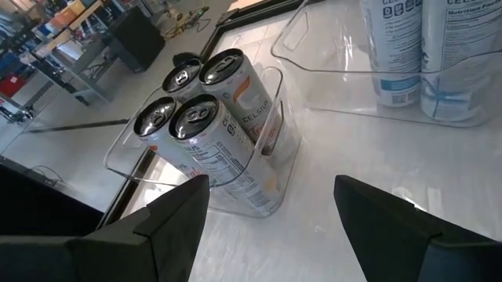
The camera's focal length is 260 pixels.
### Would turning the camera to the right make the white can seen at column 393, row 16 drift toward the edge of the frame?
No

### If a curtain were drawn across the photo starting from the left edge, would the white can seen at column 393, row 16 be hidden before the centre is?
No

